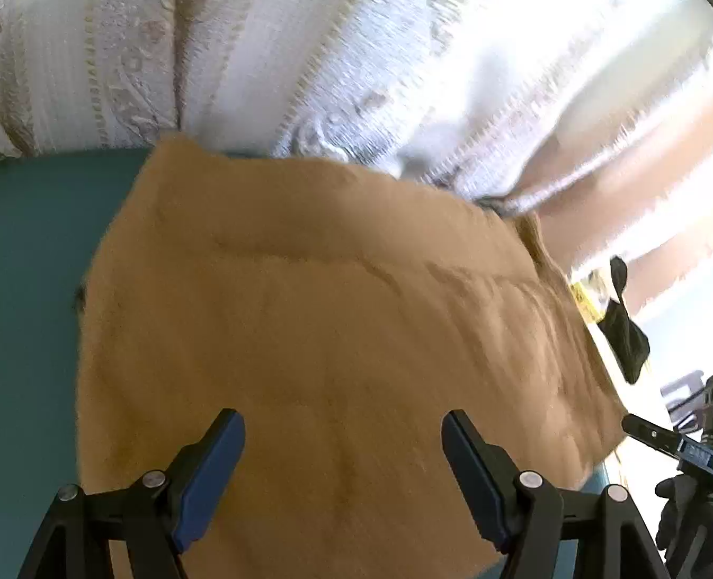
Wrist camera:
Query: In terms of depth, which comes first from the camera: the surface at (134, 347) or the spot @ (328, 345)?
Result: Measured from the camera, the closer of the surface at (134, 347) and the spot @ (328, 345) is the surface at (134, 347).
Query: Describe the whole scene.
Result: A brown piece of cloth lies spread over a dark teal surface, with two black gripper fingers with blue pads reaching in from the bottom. Pale, patterned curtains hang behind it, letting in bright light on the right. Part of another black gripper or robot arm shows at the right edge, near a small dark item.
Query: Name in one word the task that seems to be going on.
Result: Folding
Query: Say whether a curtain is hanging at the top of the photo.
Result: Yes, a pale patterned curtain hangs along the top.
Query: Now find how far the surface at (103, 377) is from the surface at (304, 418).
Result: The distance from the surface at (304, 418) to the surface at (103, 377) is 8.7 cm.
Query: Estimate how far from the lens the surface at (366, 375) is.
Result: The z-distance from the camera to the surface at (366, 375) is 14.6 cm.
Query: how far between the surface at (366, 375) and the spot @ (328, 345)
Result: The segment joining the surface at (366, 375) and the spot @ (328, 345) has a length of 2.2 cm.
